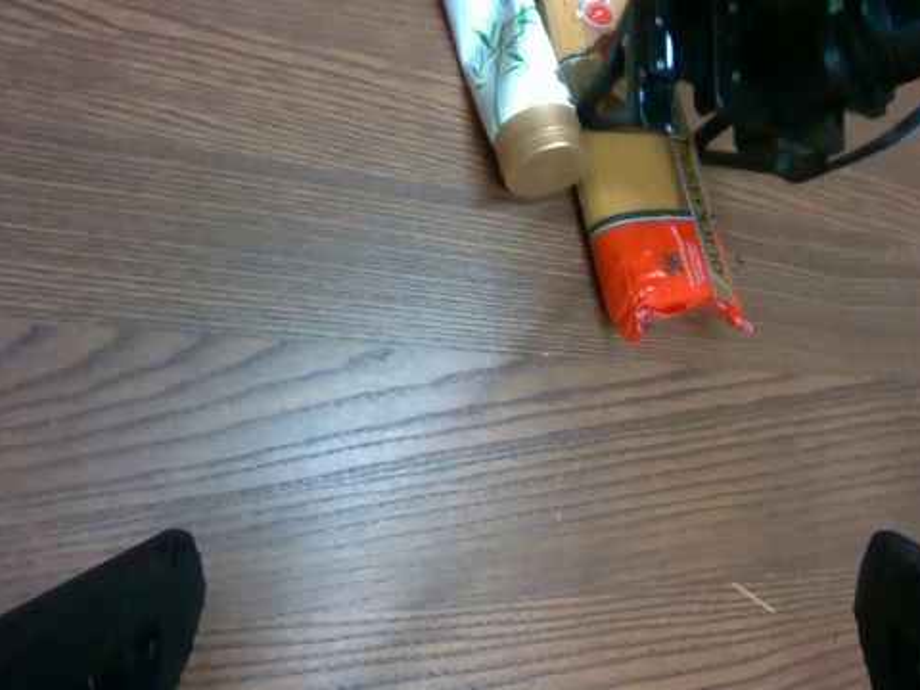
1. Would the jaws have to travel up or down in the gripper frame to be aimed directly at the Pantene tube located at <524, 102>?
Up
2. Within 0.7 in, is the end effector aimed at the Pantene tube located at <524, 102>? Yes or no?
No
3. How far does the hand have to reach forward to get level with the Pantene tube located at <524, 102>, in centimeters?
26.8 cm
